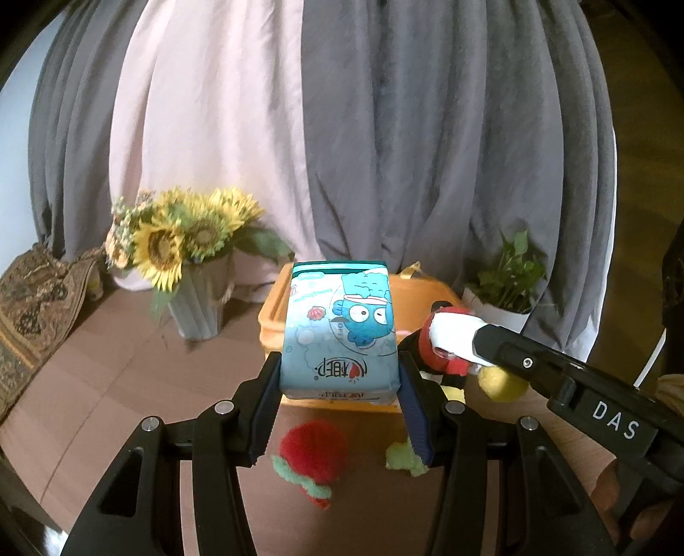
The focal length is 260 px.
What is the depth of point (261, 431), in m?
0.073
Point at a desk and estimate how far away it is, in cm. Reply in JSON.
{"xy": [128, 377], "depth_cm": 31.4}
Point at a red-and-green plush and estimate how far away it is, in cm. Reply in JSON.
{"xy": [310, 462], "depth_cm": 22.1}
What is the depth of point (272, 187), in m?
0.448
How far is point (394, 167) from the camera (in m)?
0.427
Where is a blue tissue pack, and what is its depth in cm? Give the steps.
Position in the image: (342, 329)
Edge pixels: (284, 332), (395, 332)
Size in the image = 395 - 284 = 111 px
True size ≈ 4.8 cm
Distance from the camera = focal length × true size / size in the image = 260 × 4.8 / 111 = 11.2 cm
